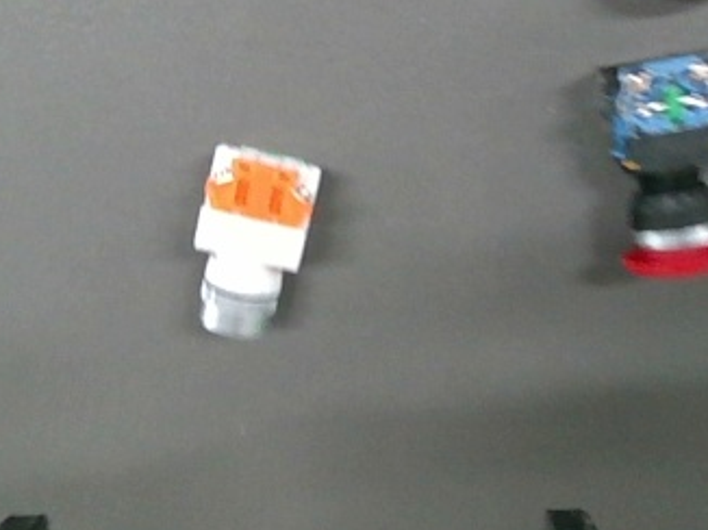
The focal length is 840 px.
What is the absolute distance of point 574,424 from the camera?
337 mm

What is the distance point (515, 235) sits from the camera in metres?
0.317

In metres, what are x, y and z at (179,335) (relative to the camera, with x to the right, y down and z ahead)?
(-0.067, 0.027, 0.325)

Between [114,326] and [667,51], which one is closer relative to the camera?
[667,51]

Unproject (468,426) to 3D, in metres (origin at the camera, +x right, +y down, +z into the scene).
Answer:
(0.045, 0.064, 0.337)

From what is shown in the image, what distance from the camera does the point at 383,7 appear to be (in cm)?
29.5

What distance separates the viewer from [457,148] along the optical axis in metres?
0.308

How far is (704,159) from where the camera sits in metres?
0.281

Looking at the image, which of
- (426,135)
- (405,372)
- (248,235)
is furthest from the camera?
(405,372)

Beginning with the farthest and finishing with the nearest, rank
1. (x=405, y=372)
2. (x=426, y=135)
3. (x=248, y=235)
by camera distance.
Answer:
(x=405, y=372)
(x=426, y=135)
(x=248, y=235)

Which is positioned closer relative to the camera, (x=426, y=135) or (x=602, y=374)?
(x=426, y=135)

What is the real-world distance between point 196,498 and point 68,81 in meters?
0.171

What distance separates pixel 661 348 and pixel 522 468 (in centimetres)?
7.3

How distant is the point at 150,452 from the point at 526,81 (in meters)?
0.205

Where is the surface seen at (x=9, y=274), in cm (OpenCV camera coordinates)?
(-13.0, 0.4, 31.8)

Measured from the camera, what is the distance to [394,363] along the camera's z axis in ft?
1.081

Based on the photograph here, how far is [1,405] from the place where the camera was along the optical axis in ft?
1.088

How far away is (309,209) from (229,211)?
27 millimetres

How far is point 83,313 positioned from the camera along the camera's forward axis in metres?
0.323

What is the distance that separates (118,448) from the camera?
1.106ft

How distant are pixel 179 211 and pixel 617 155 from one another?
16.0cm

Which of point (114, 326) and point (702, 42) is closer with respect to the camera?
point (702, 42)

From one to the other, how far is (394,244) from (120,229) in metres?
0.103
